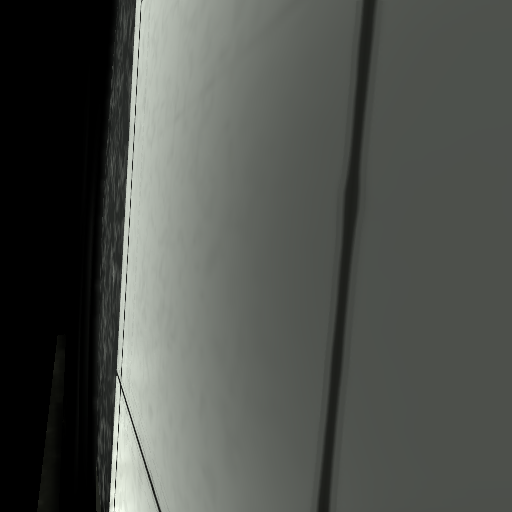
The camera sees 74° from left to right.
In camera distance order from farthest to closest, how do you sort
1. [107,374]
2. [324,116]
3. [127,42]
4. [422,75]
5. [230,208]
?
[107,374] > [127,42] > [230,208] > [324,116] > [422,75]

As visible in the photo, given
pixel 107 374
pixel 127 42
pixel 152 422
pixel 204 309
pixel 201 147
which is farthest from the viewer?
pixel 107 374

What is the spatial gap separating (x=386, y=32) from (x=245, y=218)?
127 mm

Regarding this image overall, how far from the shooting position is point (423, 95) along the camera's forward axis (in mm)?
113

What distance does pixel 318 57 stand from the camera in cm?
16.2

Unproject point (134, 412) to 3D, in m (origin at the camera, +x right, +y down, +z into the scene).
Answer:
(-0.196, 0.252, 0.542)

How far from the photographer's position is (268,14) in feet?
0.679

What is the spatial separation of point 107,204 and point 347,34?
3.523 ft

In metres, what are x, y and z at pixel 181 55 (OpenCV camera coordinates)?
(-0.084, -0.225, 0.377)

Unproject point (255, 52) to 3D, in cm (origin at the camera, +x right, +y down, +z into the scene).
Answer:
(0.0, -13.3, 22.0)

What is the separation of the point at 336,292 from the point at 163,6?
0.513 metres

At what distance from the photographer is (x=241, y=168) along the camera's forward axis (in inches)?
9.13

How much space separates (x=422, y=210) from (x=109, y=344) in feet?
3.033

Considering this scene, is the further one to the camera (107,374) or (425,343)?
(107,374)

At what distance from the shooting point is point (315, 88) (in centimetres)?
16.3

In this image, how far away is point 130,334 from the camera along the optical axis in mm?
604

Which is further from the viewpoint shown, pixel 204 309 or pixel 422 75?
pixel 204 309

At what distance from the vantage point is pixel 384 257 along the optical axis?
0.407 ft

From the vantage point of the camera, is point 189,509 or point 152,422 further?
point 152,422

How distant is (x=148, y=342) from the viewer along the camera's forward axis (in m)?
0.470

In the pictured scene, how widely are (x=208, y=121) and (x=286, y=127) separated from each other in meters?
0.131

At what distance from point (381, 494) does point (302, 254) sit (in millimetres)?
101

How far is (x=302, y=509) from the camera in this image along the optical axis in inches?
6.30
